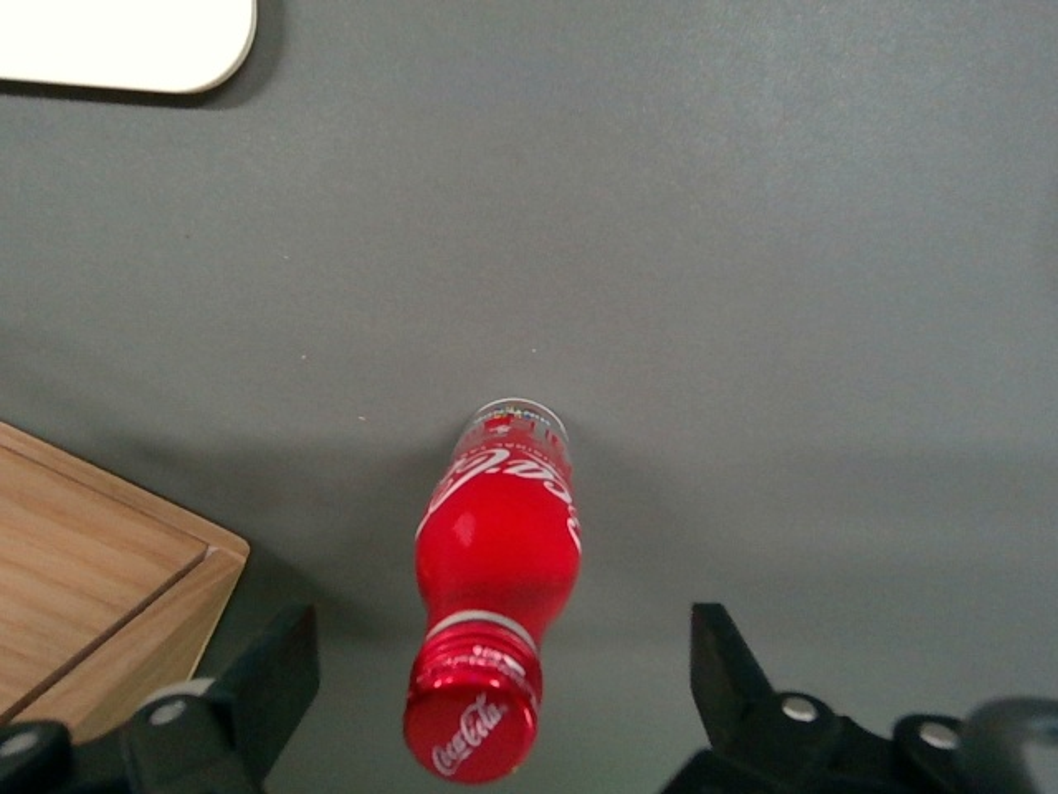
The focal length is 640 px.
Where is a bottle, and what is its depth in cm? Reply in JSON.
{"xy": [495, 571], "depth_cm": 16.6}
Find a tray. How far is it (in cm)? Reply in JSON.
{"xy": [124, 43], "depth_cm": 26.1}
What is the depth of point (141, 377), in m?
0.295
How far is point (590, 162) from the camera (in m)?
0.276
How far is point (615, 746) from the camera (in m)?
0.340
